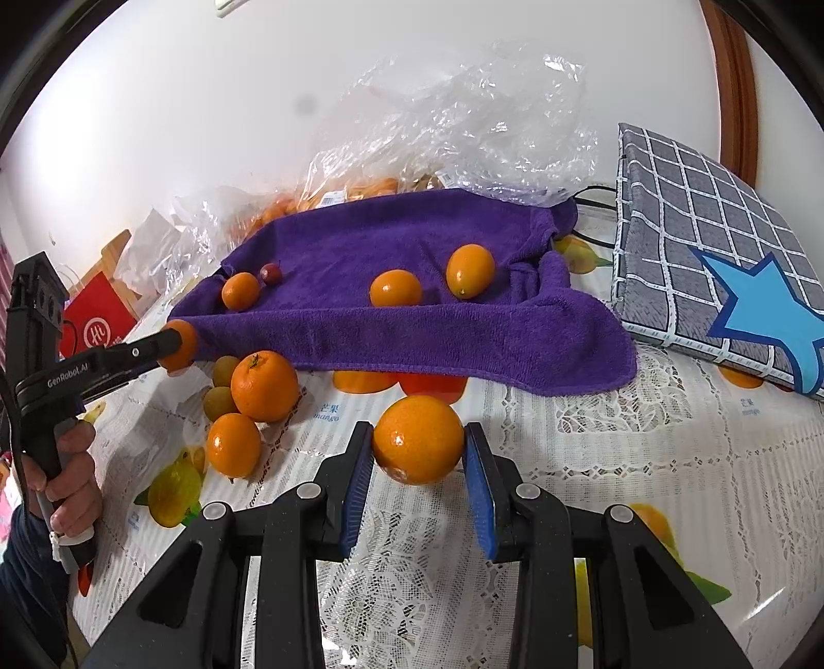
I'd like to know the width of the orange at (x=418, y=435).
The orange at (x=418, y=435): about 0.032 m.
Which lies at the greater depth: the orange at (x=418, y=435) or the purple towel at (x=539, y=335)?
Looks like the purple towel.
